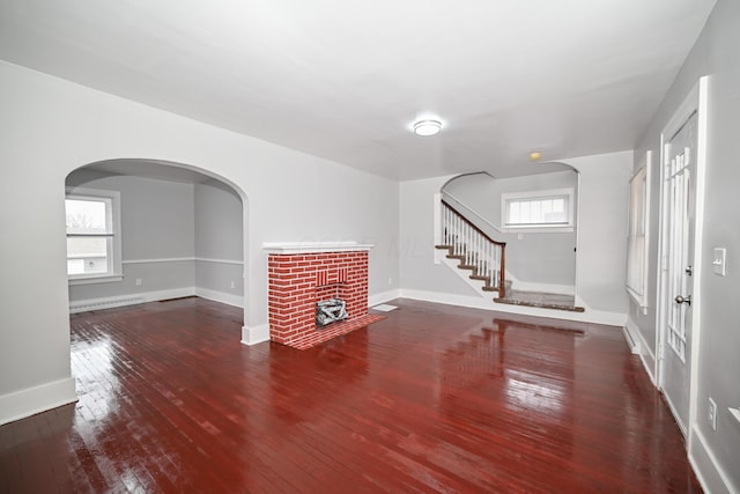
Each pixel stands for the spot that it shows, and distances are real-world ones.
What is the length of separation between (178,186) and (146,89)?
4.75 metres

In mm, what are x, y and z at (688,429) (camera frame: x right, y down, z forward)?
(1936, 1110, 1875)

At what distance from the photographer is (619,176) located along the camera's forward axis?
453cm

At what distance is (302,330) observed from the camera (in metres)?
4.05

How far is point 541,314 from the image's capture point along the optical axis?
513cm

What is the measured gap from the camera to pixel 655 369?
276 cm

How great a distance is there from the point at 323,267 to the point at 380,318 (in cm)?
135

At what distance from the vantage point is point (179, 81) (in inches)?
98.0

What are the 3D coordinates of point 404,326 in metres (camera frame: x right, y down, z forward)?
(0.50, 1.18, 4.55)

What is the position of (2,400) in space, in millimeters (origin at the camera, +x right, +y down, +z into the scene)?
(-2626, 1100, 2207)

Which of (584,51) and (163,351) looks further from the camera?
(163,351)

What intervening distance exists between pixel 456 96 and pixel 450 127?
0.79m

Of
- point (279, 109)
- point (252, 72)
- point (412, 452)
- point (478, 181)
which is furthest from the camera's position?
point (478, 181)

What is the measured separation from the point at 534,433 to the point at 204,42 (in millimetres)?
3351

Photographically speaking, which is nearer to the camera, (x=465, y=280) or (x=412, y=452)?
(x=412, y=452)

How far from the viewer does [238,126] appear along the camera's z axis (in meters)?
3.49

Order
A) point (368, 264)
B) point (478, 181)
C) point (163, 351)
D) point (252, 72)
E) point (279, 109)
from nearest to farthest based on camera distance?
point (252, 72) → point (279, 109) → point (163, 351) → point (368, 264) → point (478, 181)

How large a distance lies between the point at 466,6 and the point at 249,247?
3231mm

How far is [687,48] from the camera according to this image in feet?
6.66

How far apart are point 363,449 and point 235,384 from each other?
1.44m

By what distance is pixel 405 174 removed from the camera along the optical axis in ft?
19.8

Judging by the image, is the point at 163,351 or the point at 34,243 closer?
the point at 34,243

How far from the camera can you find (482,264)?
5.97 m
